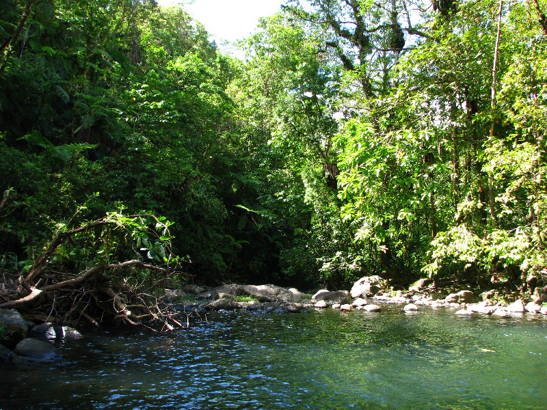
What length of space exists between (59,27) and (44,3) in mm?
2438

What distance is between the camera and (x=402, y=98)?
13039 mm

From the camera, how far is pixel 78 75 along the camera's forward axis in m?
17.2

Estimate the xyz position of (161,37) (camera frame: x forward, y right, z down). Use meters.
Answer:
(26.00, -7.17, -10.77)

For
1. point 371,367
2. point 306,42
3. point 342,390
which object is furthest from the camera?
point 306,42

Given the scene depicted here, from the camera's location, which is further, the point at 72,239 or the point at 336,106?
the point at 336,106

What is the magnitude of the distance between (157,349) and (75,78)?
1302 centimetres

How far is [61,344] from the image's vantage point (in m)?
6.97

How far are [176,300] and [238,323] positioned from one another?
3.46m

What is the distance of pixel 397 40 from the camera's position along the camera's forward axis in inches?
712

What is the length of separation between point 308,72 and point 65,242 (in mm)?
14958

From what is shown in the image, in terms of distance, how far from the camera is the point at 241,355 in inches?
260

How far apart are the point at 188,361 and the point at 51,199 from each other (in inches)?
244

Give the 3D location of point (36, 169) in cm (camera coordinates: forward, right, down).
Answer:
(1030, -602, -89)

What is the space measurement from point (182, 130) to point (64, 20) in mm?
6572

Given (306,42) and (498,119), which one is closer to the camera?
(498,119)

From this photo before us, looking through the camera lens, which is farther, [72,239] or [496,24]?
[496,24]

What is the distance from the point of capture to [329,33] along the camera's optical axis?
65.3ft

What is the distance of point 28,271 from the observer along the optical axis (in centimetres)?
792

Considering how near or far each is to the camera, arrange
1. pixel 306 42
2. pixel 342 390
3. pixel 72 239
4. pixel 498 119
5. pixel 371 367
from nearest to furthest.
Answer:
1. pixel 342 390
2. pixel 371 367
3. pixel 72 239
4. pixel 498 119
5. pixel 306 42

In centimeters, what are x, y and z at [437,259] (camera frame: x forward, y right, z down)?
(1320, 533, 177)

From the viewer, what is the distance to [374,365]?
19.9 ft

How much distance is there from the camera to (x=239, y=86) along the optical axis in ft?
86.7
